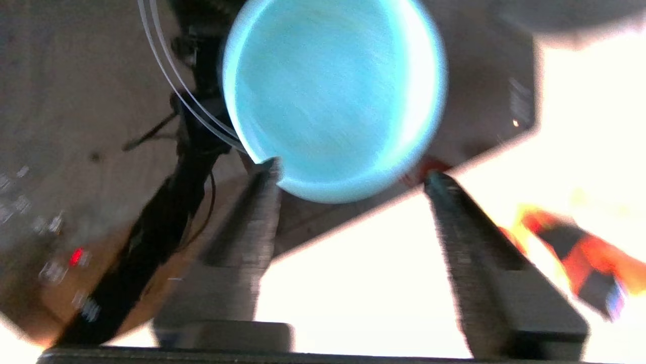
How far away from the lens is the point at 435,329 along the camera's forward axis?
0.367 meters

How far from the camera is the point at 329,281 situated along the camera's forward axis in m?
0.292

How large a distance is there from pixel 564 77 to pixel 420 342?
31.9 cm

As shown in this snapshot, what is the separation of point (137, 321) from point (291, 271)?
0.120 meters

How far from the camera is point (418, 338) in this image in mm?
362

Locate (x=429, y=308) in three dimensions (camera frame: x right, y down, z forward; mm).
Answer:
(113, 132, 351)

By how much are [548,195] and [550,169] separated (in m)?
0.028

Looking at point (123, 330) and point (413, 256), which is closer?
point (123, 330)

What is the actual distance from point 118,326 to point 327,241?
0.551 ft

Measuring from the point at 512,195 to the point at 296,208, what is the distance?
223mm

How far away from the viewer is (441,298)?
351 mm

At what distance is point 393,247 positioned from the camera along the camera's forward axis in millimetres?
304

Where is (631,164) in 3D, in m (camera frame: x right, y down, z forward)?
(0.340, -0.023, 0.359)

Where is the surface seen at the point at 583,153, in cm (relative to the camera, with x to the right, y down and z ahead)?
(28.2, -3.5, 35.3)

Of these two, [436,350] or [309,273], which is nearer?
[309,273]

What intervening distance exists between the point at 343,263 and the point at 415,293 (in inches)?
3.84

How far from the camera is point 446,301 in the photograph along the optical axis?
0.355m

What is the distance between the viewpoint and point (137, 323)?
241 millimetres

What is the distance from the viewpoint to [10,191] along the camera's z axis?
20.3cm

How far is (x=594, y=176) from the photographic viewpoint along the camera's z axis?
358mm
